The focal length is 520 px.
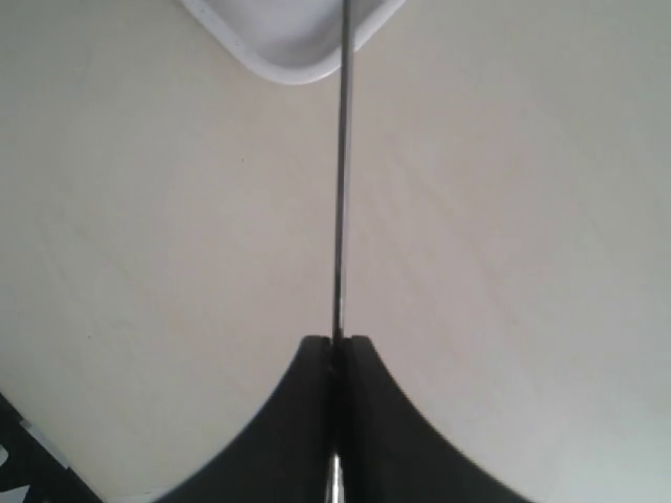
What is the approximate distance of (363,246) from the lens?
0.774 ft

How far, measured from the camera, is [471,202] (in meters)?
0.239

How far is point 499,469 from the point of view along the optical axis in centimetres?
25.5

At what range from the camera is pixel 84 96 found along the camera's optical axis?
8.54 inches

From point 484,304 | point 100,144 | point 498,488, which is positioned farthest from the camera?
point 484,304

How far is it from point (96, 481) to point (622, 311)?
257 mm

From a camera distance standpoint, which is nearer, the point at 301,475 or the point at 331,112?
the point at 301,475

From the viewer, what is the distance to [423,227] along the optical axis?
0.780ft

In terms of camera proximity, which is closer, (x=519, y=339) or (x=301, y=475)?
(x=301, y=475)

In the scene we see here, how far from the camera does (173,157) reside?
223 mm

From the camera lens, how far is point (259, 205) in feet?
0.752

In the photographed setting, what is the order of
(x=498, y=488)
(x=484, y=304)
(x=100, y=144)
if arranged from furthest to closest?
(x=484, y=304)
(x=100, y=144)
(x=498, y=488)

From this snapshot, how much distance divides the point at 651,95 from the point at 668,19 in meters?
0.035

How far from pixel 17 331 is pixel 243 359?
97 millimetres

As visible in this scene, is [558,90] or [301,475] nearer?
[301,475]

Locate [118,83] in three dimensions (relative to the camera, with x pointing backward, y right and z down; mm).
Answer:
(-218, -90, -62)

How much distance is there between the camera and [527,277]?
0.246 metres

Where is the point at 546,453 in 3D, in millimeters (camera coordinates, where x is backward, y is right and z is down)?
(-257, 105, 109)

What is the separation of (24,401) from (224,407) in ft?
0.282

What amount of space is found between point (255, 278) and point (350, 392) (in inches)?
5.77

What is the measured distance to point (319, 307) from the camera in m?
0.237

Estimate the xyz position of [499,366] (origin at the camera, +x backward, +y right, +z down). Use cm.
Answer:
(-24.9, 7.9, 6.5)

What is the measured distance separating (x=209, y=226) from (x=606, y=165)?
185 millimetres
